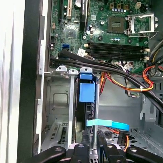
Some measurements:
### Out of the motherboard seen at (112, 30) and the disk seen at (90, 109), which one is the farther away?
The motherboard, I'd say.

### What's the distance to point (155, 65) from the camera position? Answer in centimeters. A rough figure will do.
Maybe 31 cm.

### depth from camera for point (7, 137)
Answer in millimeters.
335 mm from the camera.

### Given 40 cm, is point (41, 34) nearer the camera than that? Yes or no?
yes

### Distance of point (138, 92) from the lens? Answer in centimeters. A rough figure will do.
Point (138, 92) sits about 32 cm away.

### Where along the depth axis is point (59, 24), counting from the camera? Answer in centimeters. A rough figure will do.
It's about 33 cm away.

